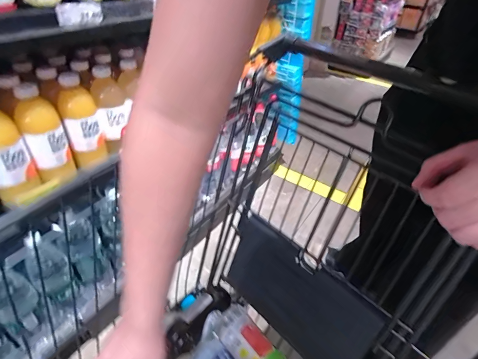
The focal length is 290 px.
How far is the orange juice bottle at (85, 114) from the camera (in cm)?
72.4
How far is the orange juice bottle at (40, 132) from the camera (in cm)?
66.2
